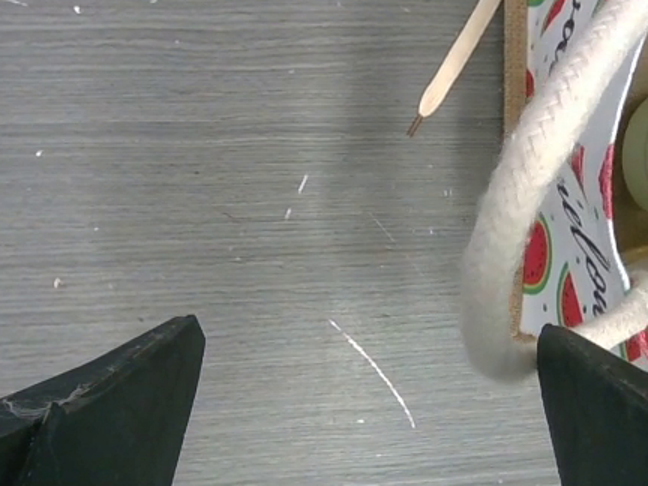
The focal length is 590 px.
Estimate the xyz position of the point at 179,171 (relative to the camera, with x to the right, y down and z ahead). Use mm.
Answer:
(-73, -36, 310)

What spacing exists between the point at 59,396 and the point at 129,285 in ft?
0.738

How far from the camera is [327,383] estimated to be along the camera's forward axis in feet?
1.056

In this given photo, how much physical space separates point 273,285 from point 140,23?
5.80 inches

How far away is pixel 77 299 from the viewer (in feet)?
1.022

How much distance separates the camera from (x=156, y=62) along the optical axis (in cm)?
30.6

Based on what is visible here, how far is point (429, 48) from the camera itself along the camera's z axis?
313 millimetres

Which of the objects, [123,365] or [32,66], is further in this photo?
[32,66]

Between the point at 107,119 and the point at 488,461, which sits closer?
the point at 107,119

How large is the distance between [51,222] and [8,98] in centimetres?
6.3

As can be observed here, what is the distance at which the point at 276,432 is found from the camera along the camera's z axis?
1.057 ft

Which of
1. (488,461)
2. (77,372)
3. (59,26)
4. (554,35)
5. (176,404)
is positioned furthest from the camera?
(488,461)

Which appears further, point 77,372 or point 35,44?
point 35,44

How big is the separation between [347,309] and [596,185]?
0.164 meters

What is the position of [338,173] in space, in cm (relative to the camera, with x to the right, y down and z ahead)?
(0.8, -3.7, 31.5)

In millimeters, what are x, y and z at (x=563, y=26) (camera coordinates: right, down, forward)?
(100, -91, 241)

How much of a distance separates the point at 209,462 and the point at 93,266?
121 mm

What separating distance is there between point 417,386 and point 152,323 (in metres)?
0.148

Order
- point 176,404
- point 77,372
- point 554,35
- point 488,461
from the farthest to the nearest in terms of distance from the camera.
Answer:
1. point 488,461
2. point 554,35
3. point 176,404
4. point 77,372

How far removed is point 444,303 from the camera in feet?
1.058

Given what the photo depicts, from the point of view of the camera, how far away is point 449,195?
0.319 meters

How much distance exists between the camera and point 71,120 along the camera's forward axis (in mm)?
306

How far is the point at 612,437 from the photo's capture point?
0.098 meters
